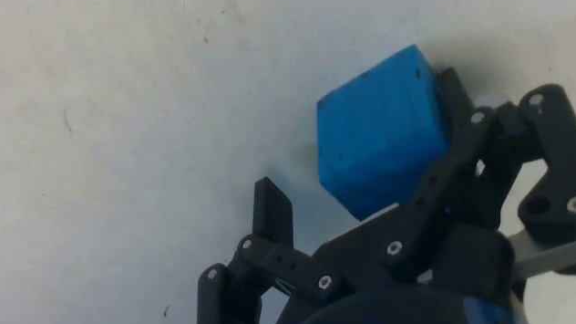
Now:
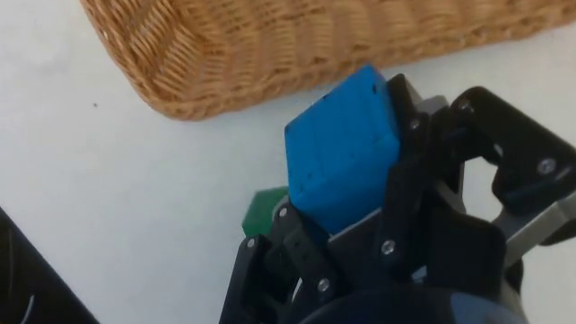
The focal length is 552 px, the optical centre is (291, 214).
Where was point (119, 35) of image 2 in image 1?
out of view
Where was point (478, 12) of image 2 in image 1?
out of view
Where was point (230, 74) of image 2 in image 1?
out of view
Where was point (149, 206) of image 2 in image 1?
out of view
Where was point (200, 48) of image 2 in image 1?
out of view
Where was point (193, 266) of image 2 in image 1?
out of view
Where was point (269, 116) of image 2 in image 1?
out of view
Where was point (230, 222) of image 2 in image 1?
out of view
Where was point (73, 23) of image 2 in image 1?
out of view
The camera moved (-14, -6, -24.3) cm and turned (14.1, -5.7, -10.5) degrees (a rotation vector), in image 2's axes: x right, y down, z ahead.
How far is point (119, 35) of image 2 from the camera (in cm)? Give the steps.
Same point in image 1: out of view, so can't triangulate
Depth ≈ 35.4 cm
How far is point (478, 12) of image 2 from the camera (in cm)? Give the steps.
Same point in image 1: out of view, so can't triangulate
Depth ≈ 31.9 cm
